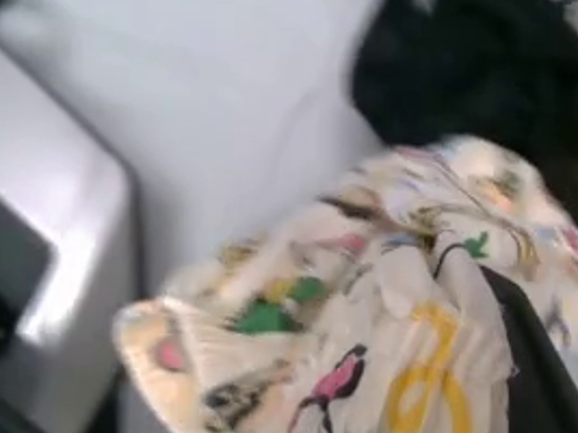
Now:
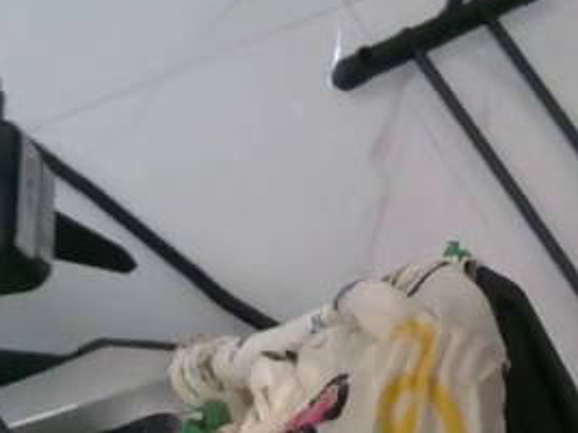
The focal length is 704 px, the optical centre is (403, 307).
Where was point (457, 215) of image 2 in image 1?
out of view
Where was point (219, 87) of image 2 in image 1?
out of view
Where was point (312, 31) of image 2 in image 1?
out of view
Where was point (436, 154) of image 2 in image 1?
out of view
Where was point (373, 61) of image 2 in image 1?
out of view
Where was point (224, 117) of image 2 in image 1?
out of view
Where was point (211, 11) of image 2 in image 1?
out of view
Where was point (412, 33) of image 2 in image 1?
out of view
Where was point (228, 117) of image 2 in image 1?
out of view
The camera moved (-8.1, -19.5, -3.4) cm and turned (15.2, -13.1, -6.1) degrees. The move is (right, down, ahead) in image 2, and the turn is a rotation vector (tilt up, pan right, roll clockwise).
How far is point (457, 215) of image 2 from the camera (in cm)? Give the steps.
In image 1: out of view, so can't triangulate
Depth ≈ 105.2 cm
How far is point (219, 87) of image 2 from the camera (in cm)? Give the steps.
In image 1: out of view, so can't triangulate
Depth ≈ 102.4 cm
